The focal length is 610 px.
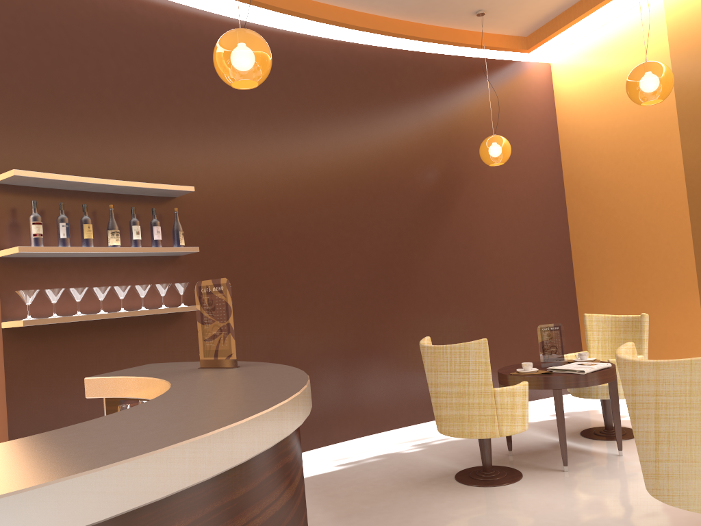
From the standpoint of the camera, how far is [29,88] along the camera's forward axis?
152 inches

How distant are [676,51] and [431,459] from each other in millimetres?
4163

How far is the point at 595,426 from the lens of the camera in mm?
5508

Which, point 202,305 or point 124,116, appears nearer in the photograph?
point 202,305

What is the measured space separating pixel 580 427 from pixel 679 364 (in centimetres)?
329

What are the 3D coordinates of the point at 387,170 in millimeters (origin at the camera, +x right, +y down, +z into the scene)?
(363, -902, 5901)

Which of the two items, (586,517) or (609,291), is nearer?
(586,517)

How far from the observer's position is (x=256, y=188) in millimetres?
5104

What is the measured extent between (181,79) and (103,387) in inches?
108

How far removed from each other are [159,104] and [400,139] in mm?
2409

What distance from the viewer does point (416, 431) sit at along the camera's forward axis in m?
5.91

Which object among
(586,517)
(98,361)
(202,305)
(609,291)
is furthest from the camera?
(609,291)

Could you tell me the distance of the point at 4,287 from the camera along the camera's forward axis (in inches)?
142

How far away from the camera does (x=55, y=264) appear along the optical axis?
12.7ft

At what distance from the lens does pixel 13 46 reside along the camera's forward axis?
12.5ft

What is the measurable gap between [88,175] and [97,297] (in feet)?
2.77

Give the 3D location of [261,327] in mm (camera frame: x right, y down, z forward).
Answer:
(-730, 527, 5002)

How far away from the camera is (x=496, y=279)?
20.9 feet

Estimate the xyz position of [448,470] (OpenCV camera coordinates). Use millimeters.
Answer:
(738, 1567, 4594)

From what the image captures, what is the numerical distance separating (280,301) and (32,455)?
3.83 metres

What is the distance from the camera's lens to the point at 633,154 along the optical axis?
5.91m

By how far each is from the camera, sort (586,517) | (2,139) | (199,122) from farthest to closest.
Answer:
(199,122) → (2,139) → (586,517)

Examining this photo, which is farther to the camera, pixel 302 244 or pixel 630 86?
pixel 302 244
